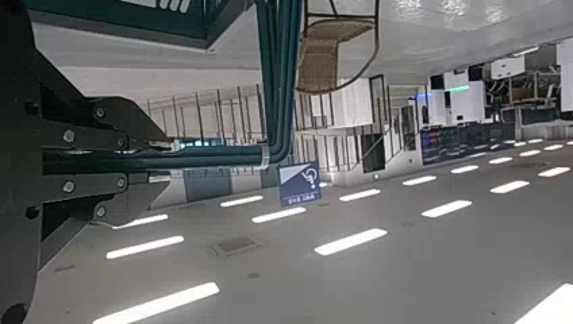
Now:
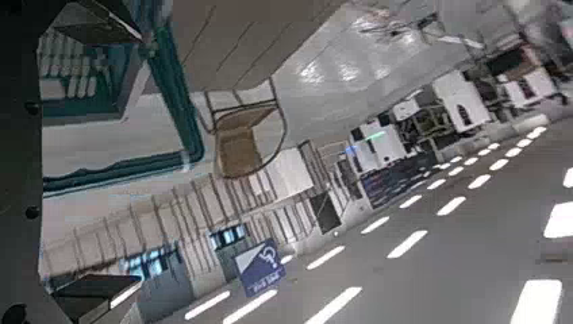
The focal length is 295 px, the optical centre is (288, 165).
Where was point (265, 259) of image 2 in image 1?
[306, 179]
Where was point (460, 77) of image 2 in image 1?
out of view
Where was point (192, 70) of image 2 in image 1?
out of view
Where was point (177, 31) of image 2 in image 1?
out of view
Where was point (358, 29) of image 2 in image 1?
out of view
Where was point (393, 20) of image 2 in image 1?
out of view
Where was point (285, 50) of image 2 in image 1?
out of view
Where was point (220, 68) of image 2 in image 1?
out of view
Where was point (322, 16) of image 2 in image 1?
out of view
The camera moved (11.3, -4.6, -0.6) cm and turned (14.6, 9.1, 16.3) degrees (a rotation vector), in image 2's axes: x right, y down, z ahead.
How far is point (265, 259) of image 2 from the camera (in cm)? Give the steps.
Same point in image 1: (306, 179)
Lens distortion: small
Without the rotation = (306, 179) rotated by (-14.6, -9.1, -16.3) degrees = (274, 257)
Parallax in x = 274 - 265 = 9 px, too small to triangulate
Depth by eye ≈ 388.4 cm
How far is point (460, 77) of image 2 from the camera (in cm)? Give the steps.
Same point in image 1: out of view, so can't triangulate
Depth by eye ≈ 503.3 cm
